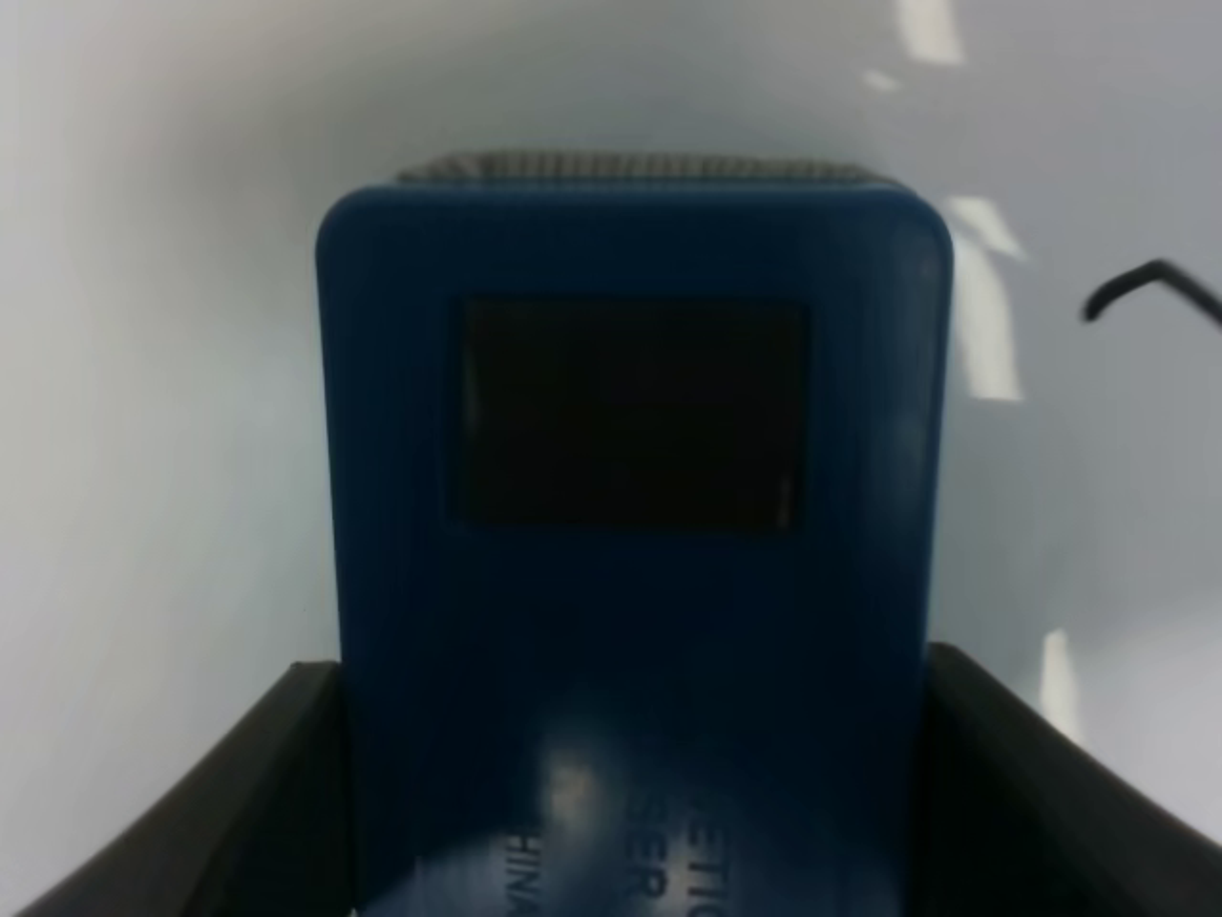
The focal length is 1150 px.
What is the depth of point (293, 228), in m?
0.132
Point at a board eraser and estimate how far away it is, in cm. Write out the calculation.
Location: (631, 478)
Edges: (337, 534), (930, 534)
Size in the image = 930 - 337 = 593 px
Real size: about 5.0 cm
Distance from the camera = focal length * real size / size in the image = 1150 * 5.0 / 593 = 9.7 cm
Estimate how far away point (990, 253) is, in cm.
12.5
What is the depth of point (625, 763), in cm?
10.2
